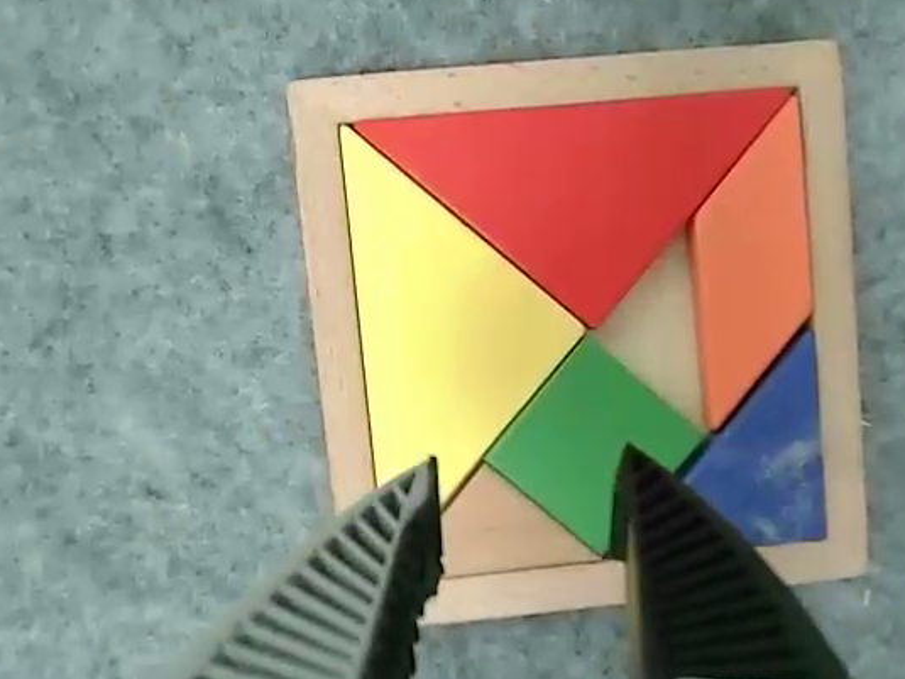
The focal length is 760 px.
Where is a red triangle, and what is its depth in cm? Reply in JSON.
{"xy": [579, 190], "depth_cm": 16.6}
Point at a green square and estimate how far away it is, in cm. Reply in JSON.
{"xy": [560, 451], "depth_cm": 17.1}
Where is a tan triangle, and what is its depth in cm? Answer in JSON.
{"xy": [496, 532], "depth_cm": 17.3}
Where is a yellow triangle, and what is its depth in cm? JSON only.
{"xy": [462, 337], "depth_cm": 16.7}
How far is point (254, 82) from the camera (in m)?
0.172
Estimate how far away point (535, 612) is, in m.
0.173
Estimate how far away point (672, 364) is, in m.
0.177
